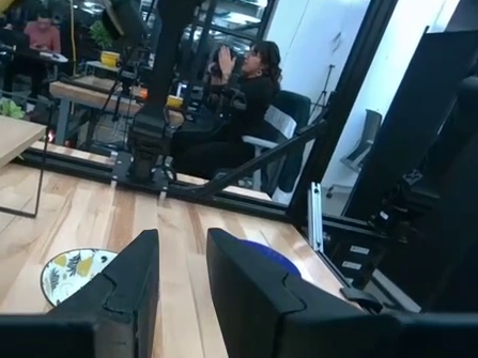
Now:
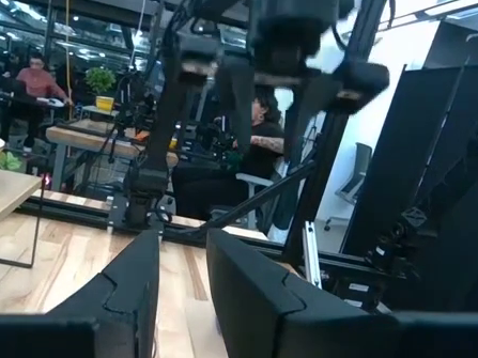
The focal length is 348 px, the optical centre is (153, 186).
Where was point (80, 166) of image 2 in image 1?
[84, 124]
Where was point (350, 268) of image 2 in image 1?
[352, 231]
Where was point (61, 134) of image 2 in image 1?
[65, 89]
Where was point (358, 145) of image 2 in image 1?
[368, 112]
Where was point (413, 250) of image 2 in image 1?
[417, 215]
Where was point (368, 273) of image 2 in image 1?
[370, 236]
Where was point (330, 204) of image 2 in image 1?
[335, 171]
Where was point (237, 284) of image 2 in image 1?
on the gripper
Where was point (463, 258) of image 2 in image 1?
[463, 228]
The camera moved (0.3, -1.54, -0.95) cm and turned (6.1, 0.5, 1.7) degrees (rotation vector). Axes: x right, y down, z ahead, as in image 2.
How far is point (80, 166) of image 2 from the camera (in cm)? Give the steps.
Same point in image 1: (84, 124)
Lens distortion: small
With the camera's turn undone = (84, 124) rotated by (-6.1, -0.5, -1.7) degrees = (80, 164)
Disparity in y = 164 − 166 = -2 px, too small to triangulate
Depth ≈ 271.2 cm
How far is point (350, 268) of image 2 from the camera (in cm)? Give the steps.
Same point in image 1: (352, 231)
Lens distortion: small
With the camera's turn undone = (352, 231) rotated by (-6.1, -0.5, -1.7) degrees = (353, 263)
Disparity in y = 263 − 268 = -5 px, too small to triangulate
Depth ≈ 81.0 cm
